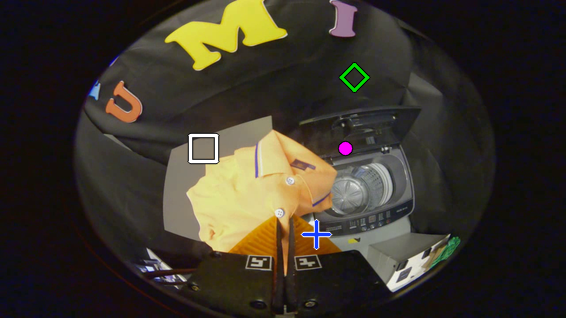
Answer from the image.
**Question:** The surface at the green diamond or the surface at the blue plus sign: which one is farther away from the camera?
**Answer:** surface at the green diamond

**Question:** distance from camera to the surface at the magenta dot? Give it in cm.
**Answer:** 40.4

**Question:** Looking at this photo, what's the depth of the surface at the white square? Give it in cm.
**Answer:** 32.6

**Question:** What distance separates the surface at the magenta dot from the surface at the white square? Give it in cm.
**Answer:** 39.5

